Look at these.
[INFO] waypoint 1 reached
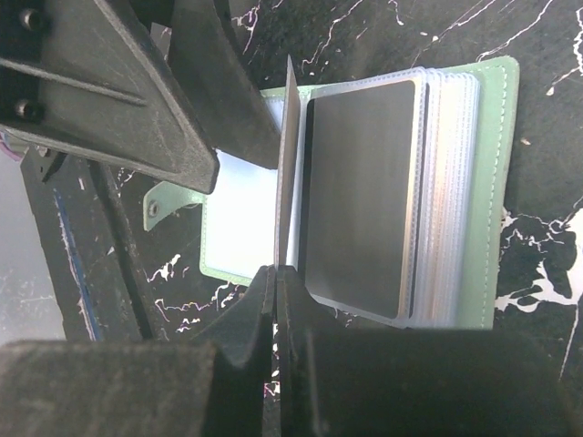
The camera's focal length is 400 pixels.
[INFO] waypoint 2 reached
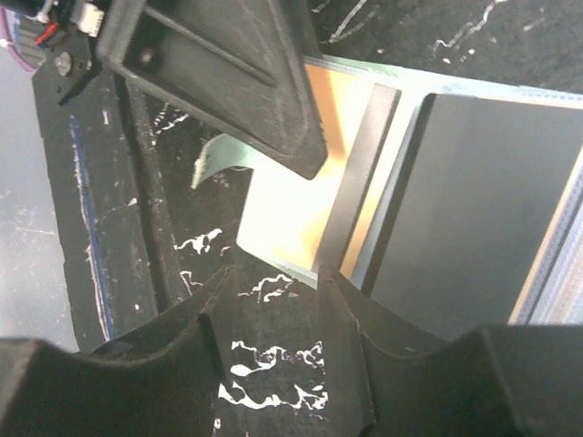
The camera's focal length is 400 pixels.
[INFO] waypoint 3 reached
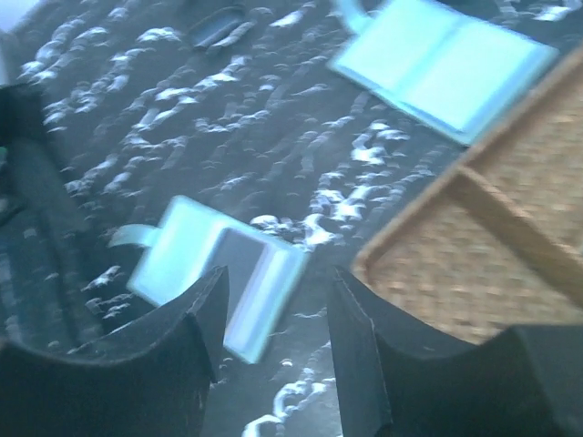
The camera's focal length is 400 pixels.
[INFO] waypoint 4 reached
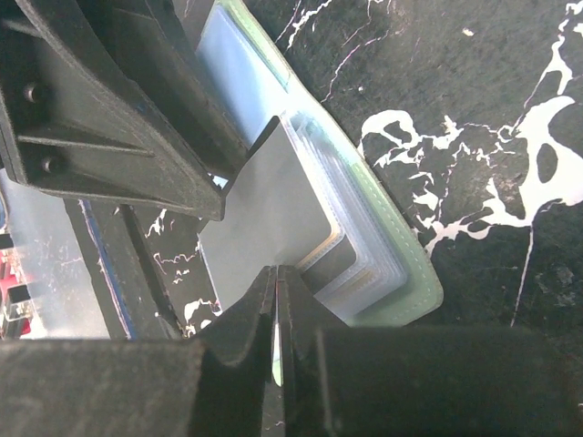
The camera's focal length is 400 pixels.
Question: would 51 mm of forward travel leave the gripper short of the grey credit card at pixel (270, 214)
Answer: no

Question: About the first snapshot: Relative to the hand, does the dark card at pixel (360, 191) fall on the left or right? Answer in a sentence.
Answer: Measured against the claw, the dark card at pixel (360, 191) lies right.

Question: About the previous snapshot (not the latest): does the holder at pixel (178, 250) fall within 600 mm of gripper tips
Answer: yes

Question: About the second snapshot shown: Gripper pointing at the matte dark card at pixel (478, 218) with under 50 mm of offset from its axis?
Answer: no

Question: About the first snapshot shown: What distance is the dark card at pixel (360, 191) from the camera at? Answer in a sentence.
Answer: The depth of the dark card at pixel (360, 191) is 157 mm.

